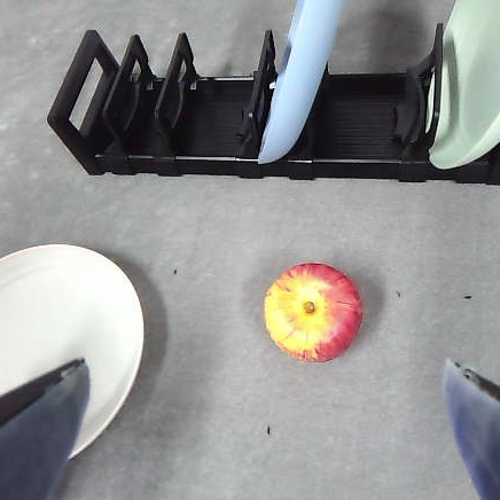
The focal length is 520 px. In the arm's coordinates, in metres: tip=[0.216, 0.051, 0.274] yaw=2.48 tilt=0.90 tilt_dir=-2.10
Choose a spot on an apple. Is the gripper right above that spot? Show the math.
Apple: pixel (314, 313)
Going straight down, the gripper lands at: (335, 497)
Offset right in the image ≈ -0.006 m
Offset up in the image ≈ 0.111 m
Image right, in the arm's axes = (cos(yaw), sin(yaw)) = (cos(2.48), sin(2.48)) = (-0.789, 0.614)
Image up, in the arm's axes = (-sin(yaw), cos(yaw)) = (-0.614, -0.789)
Move = offset right · image right + offset up · image up = -0.006 · (-0.789, 0.614) + 0.111 · (-0.614, -0.789) = (-0.063, -0.091) m
New position = tip + move = (0.216, 0.051) + (-0.063, -0.091) = (0.153, -0.040) m
Length of the move = √((-0.063)² + (-0.091)²) = 0.111 m
Lined up (within 0.02 m)? 0.111 ≥ 0.02, so no
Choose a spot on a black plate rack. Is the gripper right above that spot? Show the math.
Black plate rack: pixel (202, 127)
Going straight down, the gripper lands at: (335, 497)
Offset right in the image ≈ -0.119 m
Offset up in the image ≈ 0.345 m
Image right, in the arm's axes = (cos(yaw), sin(yaw)) = (cos(2.48), sin(2.48)) = (-0.789, 0.614)
Image up, in the arm's axes = (-sin(yaw), cos(yaw)) = (-0.614, -0.789)
Move = offset right · image right + offset up · image up = -0.119 · (-0.789, 0.614) + 0.345 · (-0.614, -0.789) = (-0.118, -0.345) m
New position = tip + move = (0.216, 0.051) + (-0.118, -0.345) = (0.098, -0.294) m
Length of the move = √((-0.118)² + (-0.345)²) = 0.365 m
Lined up (within 0.02 m)? 0.365 ≥ 0.02, so no
